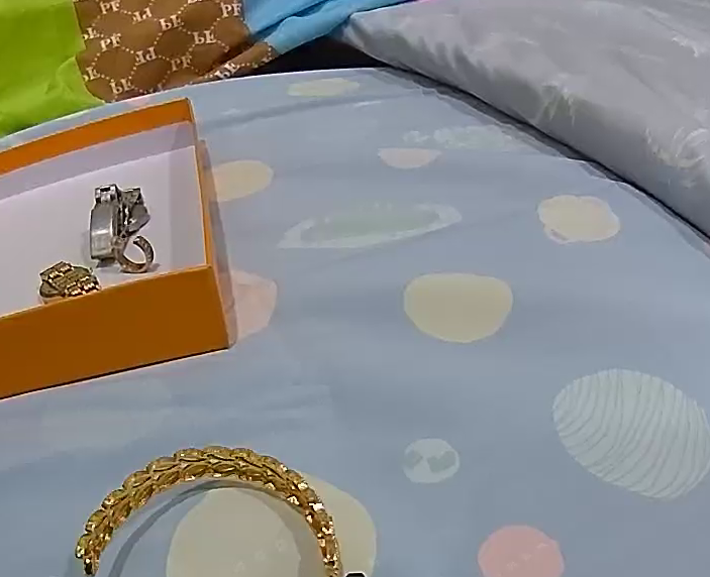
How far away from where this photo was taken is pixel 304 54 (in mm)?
529

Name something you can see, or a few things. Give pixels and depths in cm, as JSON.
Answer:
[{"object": "orange box", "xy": [3, 369], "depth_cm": 18.0}]

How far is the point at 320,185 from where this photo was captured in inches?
11.58

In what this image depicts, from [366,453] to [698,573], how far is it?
0.09m

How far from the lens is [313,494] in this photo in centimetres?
13.8

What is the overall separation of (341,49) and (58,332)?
0.42 meters

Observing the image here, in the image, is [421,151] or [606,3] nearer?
[421,151]

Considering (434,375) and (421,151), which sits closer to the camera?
(434,375)

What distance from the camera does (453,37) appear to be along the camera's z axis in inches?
15.86

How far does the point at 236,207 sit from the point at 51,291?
9.3 cm

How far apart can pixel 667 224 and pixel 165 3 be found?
0.43m

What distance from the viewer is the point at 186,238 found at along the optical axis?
26.6 centimetres

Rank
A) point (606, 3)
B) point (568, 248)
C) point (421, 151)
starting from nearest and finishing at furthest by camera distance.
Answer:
1. point (568, 248)
2. point (421, 151)
3. point (606, 3)

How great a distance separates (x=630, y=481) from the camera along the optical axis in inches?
5.77

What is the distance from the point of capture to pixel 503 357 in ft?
0.61

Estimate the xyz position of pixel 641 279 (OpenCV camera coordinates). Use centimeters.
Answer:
(10.8, -0.9, 21.8)

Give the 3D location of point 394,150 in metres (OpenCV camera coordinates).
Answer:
(0.022, -0.072, 0.323)

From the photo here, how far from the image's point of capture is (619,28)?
42.3cm
